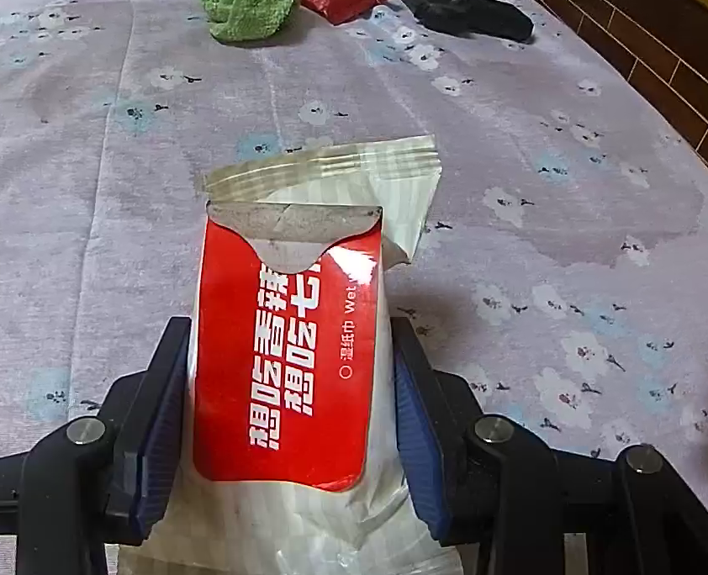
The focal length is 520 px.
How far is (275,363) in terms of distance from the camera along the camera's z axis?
0.338ft

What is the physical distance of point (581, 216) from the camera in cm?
25.9

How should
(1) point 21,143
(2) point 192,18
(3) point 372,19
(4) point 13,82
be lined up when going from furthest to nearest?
(3) point 372,19 > (2) point 192,18 > (4) point 13,82 > (1) point 21,143

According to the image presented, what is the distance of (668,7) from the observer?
0.659 metres

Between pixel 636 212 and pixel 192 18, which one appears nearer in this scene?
pixel 636 212

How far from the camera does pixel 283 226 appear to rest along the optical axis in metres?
0.110

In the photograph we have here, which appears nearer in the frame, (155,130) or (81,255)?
(81,255)

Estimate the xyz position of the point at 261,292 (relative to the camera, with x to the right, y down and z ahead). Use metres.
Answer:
(-0.019, 0.001, 0.107)

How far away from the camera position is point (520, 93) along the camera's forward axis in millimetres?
339

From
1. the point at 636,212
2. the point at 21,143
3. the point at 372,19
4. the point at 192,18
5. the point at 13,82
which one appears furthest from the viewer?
the point at 372,19

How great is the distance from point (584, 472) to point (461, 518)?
0.083 ft

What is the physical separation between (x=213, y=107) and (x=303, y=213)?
0.172 m

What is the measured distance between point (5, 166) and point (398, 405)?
204 mm

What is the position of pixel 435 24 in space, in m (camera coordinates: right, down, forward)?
(0.073, -0.212, 0.383)

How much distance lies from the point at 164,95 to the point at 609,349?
0.254m

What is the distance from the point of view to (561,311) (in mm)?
212

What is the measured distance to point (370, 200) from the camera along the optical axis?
121mm

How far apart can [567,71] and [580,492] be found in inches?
16.11

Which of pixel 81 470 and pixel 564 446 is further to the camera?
pixel 564 446

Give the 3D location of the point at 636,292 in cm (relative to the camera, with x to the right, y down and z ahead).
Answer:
(14.0, 0.8, 23.0)

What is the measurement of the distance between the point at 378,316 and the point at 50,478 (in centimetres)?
6.8

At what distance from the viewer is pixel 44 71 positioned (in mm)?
244

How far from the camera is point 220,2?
284 millimetres
